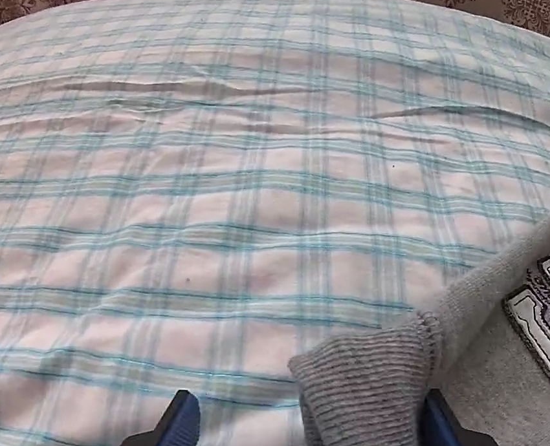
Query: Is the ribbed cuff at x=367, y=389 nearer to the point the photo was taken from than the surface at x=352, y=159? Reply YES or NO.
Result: YES.
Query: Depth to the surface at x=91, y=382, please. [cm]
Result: 12.6 centimetres.
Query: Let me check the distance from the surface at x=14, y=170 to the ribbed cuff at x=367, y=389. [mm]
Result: 229 millimetres.
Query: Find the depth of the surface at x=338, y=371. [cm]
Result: 9.8 centimetres.
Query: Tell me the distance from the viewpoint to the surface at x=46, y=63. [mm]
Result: 269 millimetres.
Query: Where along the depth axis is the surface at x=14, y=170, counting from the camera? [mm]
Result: 206 millimetres.
